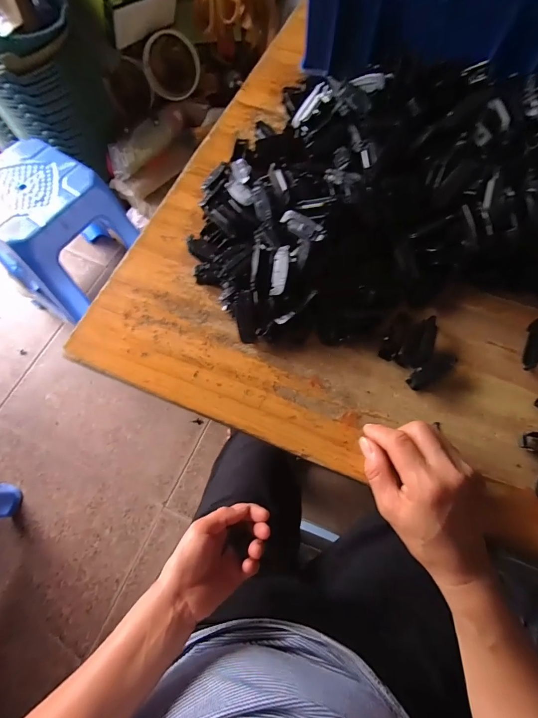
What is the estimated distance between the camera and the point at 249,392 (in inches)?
12.93

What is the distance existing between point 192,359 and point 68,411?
3.063 feet

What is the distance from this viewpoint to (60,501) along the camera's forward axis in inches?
38.59

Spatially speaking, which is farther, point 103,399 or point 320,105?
point 103,399

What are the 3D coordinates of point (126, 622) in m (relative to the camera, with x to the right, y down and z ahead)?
(-0.124, 0.229, 0.302)

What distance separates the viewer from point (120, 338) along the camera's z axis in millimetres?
350

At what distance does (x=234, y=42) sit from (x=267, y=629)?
1.51m

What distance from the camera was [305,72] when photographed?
0.48m

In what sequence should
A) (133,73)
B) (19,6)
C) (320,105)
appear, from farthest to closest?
(133,73) → (19,6) → (320,105)

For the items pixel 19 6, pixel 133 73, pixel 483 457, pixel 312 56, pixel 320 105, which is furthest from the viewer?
pixel 133 73

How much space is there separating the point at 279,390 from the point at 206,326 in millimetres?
99

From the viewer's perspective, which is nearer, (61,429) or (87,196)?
(87,196)

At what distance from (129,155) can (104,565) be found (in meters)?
1.18

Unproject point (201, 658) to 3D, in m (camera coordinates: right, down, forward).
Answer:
(-0.063, 0.283, 0.328)

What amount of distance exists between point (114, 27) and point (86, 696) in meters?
1.43

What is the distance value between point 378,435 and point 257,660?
0.23 meters

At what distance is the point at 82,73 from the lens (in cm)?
99.1

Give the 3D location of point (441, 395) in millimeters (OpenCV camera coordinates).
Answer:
(165, 34, 331)

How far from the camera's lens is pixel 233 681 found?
285 mm

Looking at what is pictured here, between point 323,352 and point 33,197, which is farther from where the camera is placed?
point 33,197

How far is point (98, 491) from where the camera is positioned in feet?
3.25

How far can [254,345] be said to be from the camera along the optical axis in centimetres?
34.2

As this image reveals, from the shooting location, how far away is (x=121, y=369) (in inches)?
13.14
